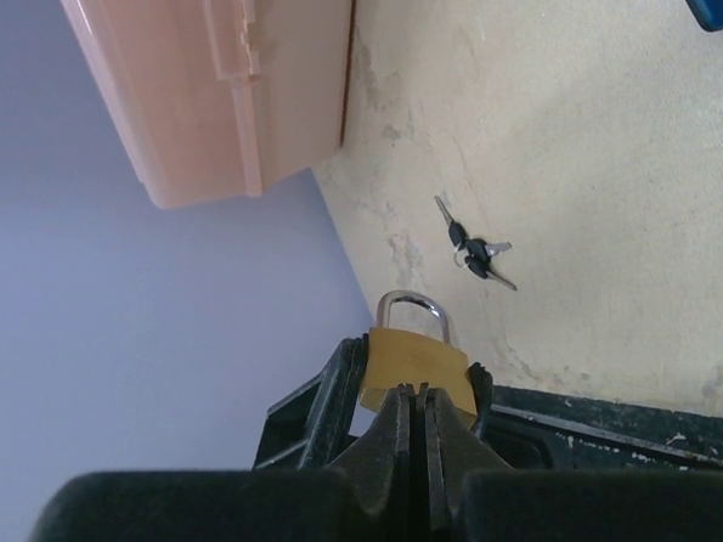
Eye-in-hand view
**Which of the padlock and the key at (458, 236) is closer to the fingertips?**
The padlock.

